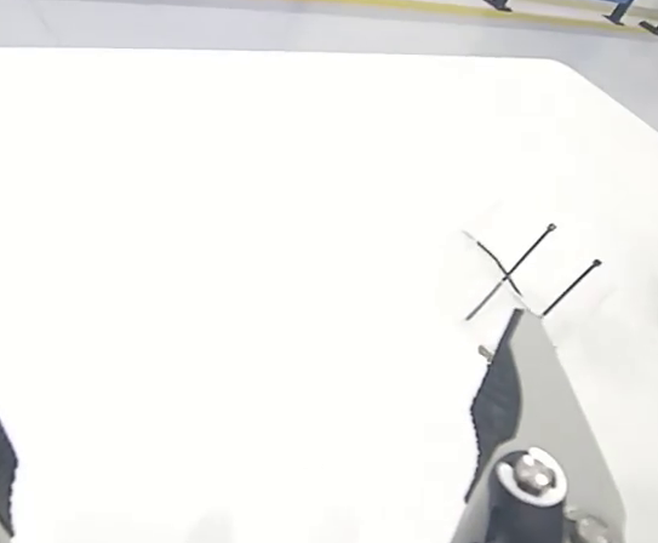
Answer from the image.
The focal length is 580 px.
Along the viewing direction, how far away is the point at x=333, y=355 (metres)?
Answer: Approx. 0.312 metres.
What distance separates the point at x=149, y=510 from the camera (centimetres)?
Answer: Approx. 21.0 centimetres.
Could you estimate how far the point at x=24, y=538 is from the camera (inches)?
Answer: Approx. 7.2 inches.
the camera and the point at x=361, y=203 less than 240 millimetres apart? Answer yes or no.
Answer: No.
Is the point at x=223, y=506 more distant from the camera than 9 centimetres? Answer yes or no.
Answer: Yes.
